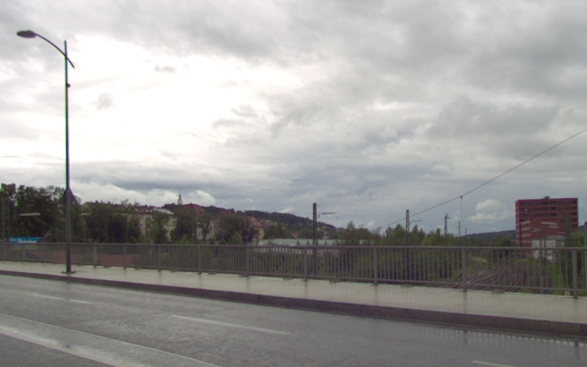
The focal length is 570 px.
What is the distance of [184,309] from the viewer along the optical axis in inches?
467

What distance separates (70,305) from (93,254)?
41.7 feet

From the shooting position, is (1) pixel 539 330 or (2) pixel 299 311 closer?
(1) pixel 539 330

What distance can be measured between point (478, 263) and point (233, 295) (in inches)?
232

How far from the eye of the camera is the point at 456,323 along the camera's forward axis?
9.68 meters

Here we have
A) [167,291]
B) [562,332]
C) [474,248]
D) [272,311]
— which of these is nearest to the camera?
[562,332]

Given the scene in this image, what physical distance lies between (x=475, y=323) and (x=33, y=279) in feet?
57.1

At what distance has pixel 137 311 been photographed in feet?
37.4

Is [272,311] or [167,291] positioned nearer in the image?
[272,311]

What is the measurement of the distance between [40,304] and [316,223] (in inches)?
2510

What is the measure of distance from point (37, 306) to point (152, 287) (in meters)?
4.40

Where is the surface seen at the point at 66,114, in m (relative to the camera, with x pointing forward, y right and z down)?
(21.73, -8.57, -2.50)

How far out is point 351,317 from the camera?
11.3m

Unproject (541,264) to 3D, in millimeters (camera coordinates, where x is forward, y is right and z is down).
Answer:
(11846, 5259, 1678)

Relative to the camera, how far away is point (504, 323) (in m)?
9.30

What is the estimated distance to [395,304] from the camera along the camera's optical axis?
11.2 meters

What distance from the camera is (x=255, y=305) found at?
1301 centimetres

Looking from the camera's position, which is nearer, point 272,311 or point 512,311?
point 512,311

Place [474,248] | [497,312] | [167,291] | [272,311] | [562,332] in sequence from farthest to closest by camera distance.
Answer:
[167,291] → [474,248] → [272,311] → [497,312] → [562,332]

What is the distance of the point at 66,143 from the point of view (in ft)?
70.8

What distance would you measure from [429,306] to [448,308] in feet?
1.64

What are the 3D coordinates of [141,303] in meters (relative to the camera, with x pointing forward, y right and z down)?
(12.91, -3.51, 2.70)

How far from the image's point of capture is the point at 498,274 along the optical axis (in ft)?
40.6
